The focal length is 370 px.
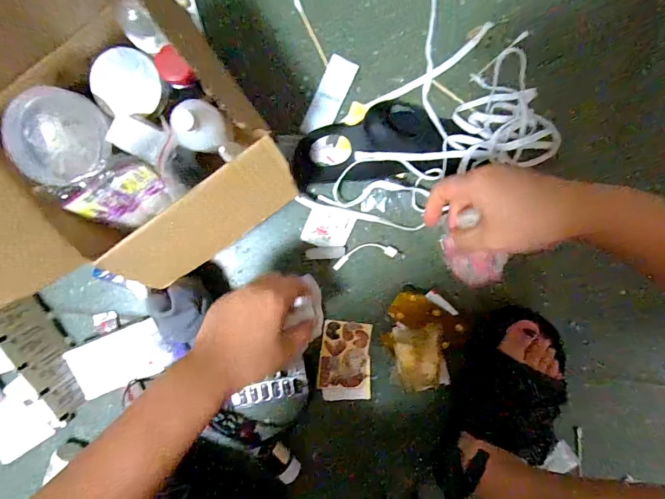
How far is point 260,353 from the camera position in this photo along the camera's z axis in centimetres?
29.9

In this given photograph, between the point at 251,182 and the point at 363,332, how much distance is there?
0.223 meters

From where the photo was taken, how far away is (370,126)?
1.352 feet

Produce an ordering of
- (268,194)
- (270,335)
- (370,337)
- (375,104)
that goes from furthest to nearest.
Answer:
(370,337)
(375,104)
(268,194)
(270,335)

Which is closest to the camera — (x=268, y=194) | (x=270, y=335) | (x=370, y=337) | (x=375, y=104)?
(x=270, y=335)

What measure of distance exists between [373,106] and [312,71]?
0.076 m

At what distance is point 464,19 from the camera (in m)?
0.408

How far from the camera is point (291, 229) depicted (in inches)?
17.06

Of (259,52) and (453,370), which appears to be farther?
(453,370)

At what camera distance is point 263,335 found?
0.995 feet

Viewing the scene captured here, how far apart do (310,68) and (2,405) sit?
1.650 feet

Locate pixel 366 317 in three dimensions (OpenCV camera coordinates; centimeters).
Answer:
(4.2, 8.2, 45.0)

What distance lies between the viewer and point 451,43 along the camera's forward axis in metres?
0.412

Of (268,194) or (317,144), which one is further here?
(317,144)

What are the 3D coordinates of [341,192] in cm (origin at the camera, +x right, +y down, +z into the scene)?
(1.1, -6.7, 43.4)

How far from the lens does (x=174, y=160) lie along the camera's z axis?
33.6cm

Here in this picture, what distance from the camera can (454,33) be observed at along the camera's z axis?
1.347ft

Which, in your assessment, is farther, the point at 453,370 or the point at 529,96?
the point at 453,370

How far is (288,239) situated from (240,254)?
5.8cm

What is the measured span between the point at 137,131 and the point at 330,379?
0.338 m

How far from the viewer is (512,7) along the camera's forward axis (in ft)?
1.330

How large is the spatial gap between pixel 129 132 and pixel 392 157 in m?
0.257

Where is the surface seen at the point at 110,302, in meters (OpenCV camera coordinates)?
(-0.266, 0.064, 0.447)
